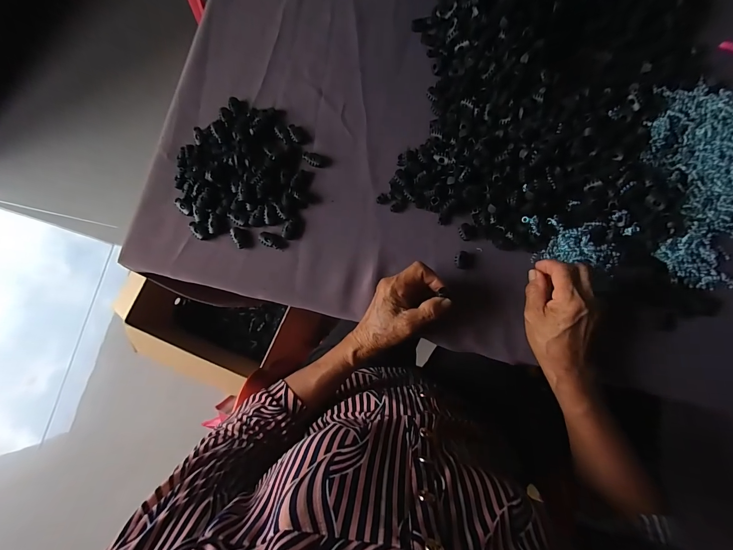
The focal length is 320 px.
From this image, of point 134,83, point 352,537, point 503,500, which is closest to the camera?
point 352,537

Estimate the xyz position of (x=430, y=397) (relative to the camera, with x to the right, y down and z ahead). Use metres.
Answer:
(0.073, 0.140, 0.369)

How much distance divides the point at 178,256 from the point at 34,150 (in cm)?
138.4

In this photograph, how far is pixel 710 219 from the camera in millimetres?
397

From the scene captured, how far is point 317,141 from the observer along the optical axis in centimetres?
43.8

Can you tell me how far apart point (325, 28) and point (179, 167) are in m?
0.286

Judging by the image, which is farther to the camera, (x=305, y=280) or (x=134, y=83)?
(x=134, y=83)

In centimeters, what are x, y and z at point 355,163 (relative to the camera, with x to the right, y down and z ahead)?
(-1.5, -15.1, 43.4)

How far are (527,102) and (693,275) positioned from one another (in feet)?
0.973

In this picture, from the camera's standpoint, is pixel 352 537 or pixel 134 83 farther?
pixel 134 83

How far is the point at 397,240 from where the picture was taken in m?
0.418

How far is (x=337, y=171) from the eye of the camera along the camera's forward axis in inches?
17.09

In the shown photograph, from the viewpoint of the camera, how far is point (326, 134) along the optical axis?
1.444 ft

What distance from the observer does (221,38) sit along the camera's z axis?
45.5 cm

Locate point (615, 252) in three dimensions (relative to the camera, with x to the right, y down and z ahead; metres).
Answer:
(0.310, -0.028, 0.400)

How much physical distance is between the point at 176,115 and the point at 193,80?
55 mm

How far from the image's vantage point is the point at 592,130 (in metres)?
0.386

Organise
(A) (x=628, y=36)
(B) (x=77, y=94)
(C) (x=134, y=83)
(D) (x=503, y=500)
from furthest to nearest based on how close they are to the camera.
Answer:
1. (C) (x=134, y=83)
2. (B) (x=77, y=94)
3. (A) (x=628, y=36)
4. (D) (x=503, y=500)

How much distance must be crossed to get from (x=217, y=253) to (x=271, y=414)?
215 mm

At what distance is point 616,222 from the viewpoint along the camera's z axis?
39.9 cm

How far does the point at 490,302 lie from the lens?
40.5 centimetres

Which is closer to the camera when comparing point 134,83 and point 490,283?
point 490,283

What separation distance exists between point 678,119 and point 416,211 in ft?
1.139
